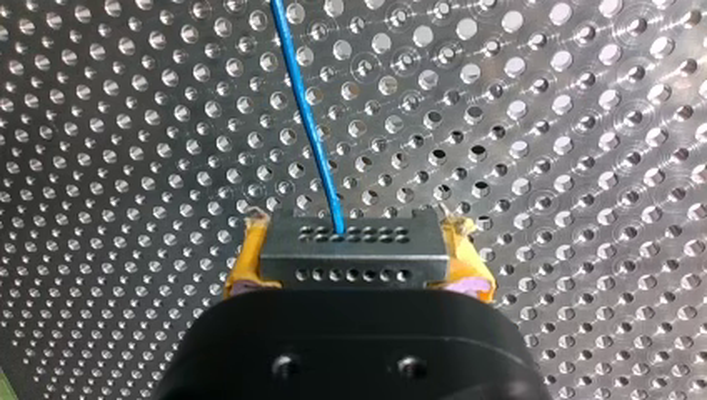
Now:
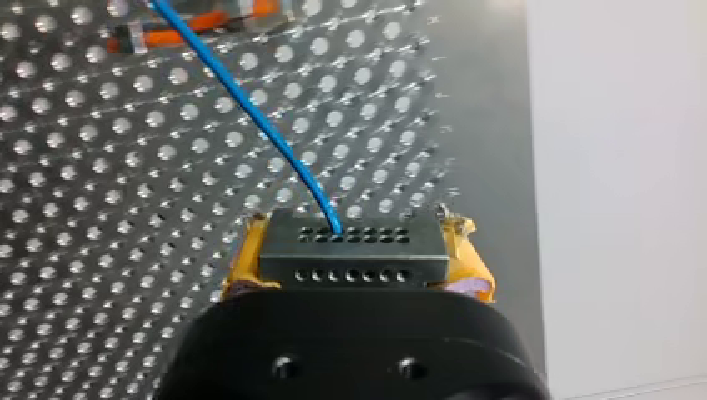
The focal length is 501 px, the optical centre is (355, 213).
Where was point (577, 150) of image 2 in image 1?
out of view
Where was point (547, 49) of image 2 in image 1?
out of view
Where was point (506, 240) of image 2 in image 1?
out of view
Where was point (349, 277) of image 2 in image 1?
moved
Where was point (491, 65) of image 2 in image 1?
out of view
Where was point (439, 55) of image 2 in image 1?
out of view
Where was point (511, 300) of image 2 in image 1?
out of view
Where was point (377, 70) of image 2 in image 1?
out of view
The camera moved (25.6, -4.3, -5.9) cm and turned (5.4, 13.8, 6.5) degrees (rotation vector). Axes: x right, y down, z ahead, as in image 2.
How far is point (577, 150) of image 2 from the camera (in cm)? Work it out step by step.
Match in image 1: out of view, so can't triangulate
Estimated depth ≈ 34.5 cm
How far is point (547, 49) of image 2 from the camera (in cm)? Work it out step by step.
Match in image 1: out of view, so can't triangulate
Estimated depth ≈ 31.5 cm
